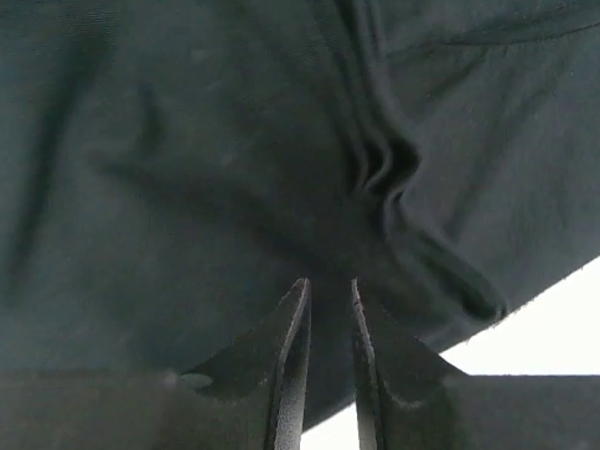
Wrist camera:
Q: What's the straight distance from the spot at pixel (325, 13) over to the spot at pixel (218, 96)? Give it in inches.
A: Looks like 1.7 in.
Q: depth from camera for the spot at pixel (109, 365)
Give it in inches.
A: The depth is 6.2 in.
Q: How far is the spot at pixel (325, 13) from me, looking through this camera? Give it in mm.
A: Maybe 151 mm.
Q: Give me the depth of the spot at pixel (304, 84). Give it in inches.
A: Depth: 6.1 in.
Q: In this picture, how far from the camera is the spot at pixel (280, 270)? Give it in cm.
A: Approximately 16.1 cm.
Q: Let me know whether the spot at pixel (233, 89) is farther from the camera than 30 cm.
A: nope
